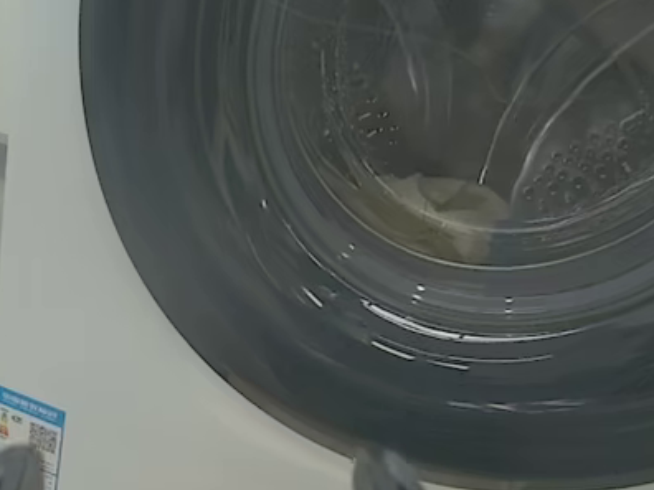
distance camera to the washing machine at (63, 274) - 0.55 metres
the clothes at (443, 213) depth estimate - 0.52 metres
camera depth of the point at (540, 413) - 0.48 metres
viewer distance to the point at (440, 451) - 0.50 metres
